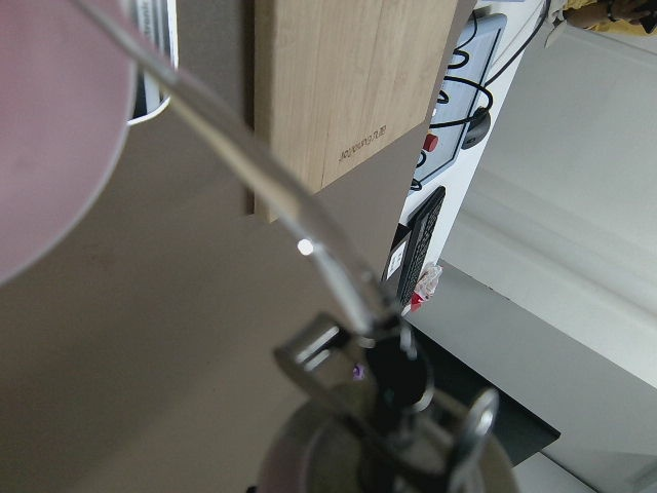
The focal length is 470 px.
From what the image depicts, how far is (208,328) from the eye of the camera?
1.335 feet

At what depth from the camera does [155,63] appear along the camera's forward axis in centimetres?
20.3

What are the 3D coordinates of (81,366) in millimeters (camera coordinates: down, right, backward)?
(78, -159, -304)

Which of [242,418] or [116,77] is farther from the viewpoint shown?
[242,418]

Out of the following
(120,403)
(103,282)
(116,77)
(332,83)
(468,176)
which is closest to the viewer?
(116,77)

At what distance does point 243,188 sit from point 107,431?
21.6cm

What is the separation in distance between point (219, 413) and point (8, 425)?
0.862ft

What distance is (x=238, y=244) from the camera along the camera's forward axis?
14.79 inches

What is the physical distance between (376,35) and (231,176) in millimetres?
148

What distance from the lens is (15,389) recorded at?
0.27 metres

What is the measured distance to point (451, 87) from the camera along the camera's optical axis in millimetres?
773

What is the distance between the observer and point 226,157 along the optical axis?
0.976 ft

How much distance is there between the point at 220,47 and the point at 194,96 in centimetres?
3.3

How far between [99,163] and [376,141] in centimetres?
36.8

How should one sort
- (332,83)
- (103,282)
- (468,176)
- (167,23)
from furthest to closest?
(468,176), (332,83), (103,282), (167,23)

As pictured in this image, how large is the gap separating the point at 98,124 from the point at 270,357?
1.602 feet

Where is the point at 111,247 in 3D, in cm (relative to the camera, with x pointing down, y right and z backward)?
(0.1, -12.5, -27.1)

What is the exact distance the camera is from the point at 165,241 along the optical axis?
30.7 cm

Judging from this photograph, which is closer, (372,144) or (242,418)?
(372,144)

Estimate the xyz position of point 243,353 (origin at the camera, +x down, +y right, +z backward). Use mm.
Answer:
(113, -89, -492)

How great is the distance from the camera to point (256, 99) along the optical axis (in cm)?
29.9

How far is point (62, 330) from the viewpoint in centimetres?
27.4

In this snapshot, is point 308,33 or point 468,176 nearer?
point 308,33
